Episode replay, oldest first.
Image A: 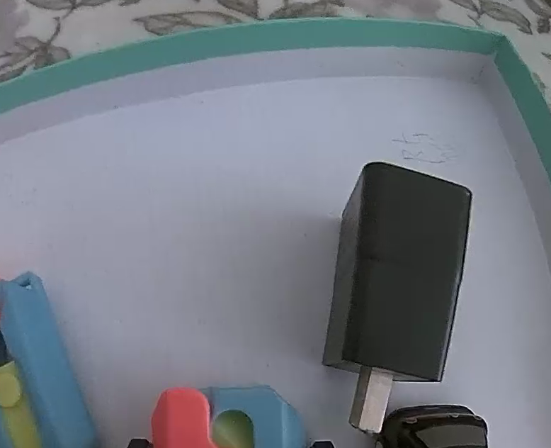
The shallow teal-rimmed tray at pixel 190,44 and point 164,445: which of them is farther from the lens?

the shallow teal-rimmed tray at pixel 190,44

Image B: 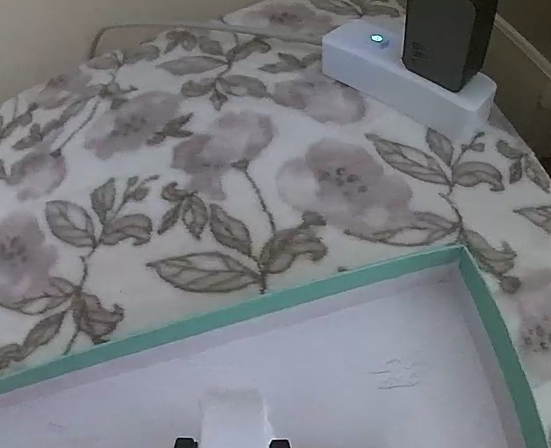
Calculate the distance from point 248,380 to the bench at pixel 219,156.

144 millimeters

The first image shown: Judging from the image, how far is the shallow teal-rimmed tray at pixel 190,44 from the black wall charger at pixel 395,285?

109 millimeters

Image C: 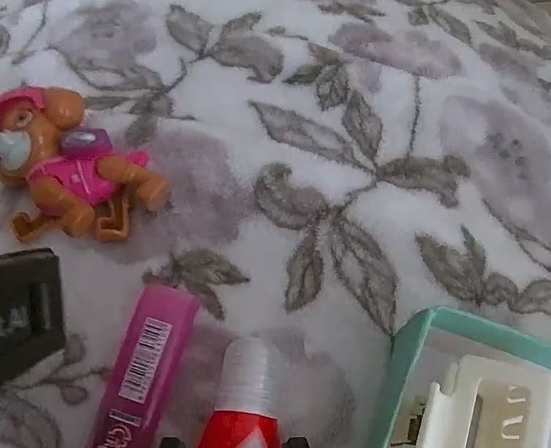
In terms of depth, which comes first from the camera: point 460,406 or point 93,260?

point 460,406

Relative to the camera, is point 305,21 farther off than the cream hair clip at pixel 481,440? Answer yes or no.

yes

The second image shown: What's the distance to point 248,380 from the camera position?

190 millimeters

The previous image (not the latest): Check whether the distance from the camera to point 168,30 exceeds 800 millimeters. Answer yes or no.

no

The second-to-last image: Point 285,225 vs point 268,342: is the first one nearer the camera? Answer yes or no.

no

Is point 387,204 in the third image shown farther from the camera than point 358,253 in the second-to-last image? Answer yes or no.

no

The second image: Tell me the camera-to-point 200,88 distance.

317 millimeters

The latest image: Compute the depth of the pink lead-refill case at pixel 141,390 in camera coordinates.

120 millimeters

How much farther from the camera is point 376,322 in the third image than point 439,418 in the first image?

38 millimeters

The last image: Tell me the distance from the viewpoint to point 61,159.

145 millimeters

